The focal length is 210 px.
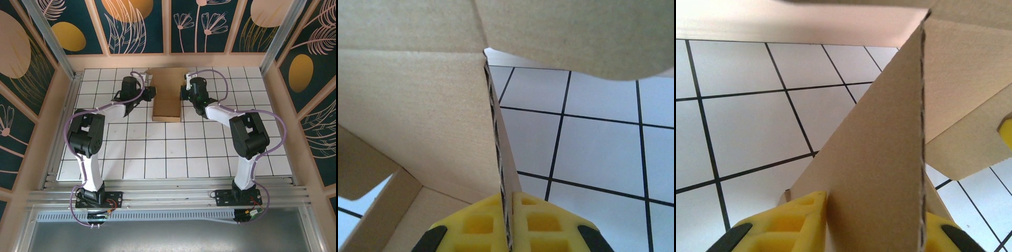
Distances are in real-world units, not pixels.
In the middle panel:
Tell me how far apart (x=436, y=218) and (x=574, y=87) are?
0.265m

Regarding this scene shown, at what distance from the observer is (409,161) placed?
0.179 m

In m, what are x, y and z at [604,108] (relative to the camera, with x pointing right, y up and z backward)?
(0.139, 0.027, -0.291)

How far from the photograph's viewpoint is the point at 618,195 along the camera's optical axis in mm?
220

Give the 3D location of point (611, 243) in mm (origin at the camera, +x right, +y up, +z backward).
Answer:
(101, -110, -195)

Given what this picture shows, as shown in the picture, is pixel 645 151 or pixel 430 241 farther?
pixel 645 151

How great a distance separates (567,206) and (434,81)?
0.669 feet

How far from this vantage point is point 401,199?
222 millimetres

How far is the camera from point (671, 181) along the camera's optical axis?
220 millimetres

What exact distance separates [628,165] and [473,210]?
0.225 metres

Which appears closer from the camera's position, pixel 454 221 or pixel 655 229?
pixel 454 221

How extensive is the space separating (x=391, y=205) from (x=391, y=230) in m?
0.028

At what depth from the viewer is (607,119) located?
281mm

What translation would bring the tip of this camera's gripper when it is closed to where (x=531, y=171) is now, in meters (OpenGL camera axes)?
(0.030, -0.019, -0.159)

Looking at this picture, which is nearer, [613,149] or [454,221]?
[454,221]

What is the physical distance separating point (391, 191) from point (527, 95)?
22.7cm

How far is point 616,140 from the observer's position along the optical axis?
25.9cm

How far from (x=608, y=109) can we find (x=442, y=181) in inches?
9.34

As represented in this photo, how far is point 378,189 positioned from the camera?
271mm

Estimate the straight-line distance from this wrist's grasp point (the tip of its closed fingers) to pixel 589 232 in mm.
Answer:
41

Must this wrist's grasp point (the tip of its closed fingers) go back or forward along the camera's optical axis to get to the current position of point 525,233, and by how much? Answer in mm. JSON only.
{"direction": "back", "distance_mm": 33}

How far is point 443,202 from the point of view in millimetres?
231

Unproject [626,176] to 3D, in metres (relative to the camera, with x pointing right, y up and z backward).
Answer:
(0.135, -0.054, -0.231)

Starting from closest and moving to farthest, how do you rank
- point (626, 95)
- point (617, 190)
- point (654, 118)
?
point (617, 190)
point (654, 118)
point (626, 95)

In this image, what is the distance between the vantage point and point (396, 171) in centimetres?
21.3

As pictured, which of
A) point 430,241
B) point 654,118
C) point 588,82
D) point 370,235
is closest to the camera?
point 430,241

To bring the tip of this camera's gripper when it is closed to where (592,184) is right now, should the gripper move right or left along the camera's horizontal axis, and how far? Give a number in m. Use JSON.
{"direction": "right", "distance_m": 0.095}
